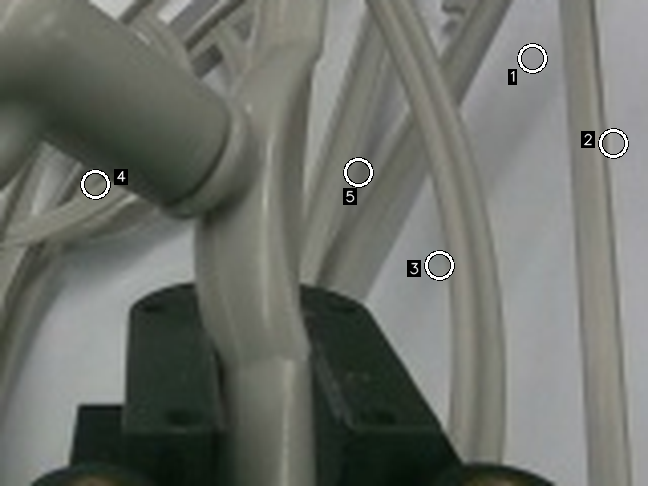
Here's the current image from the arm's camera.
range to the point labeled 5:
12.4 inches
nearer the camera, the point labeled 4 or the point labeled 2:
The point labeled 4
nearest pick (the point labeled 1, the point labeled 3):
The point labeled 3
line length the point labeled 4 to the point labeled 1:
7.0 inches
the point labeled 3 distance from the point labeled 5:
1.8 inches
